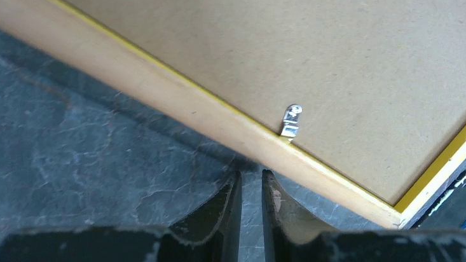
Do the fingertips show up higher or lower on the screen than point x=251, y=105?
lower

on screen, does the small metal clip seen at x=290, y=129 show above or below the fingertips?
above

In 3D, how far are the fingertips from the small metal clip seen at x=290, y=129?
approximately 34mm

